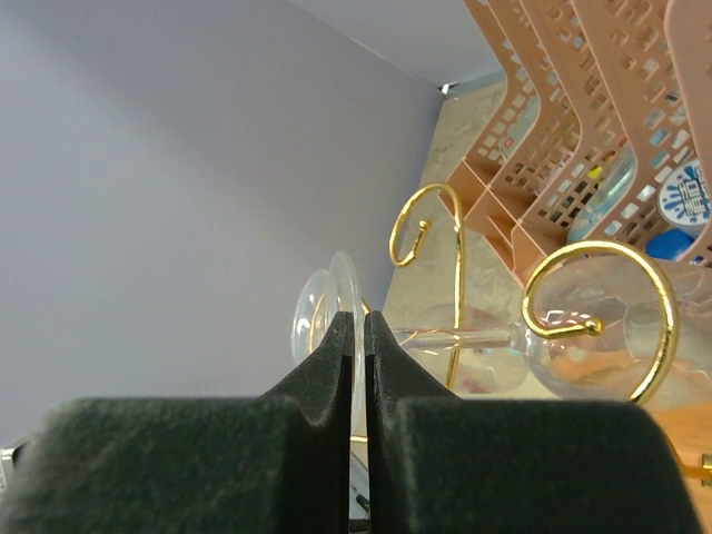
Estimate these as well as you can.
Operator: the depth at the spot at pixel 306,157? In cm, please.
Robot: Approx. 79.2 cm
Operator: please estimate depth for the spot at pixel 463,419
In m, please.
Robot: Approx. 0.034 m
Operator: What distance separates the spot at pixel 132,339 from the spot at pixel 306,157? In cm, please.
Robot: Approx. 43.0 cm
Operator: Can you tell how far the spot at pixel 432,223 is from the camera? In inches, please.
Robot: Approx. 31.0 in
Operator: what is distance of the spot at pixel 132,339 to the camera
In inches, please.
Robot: Approx. 28.2 in
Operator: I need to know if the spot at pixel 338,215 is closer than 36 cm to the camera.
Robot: Nope
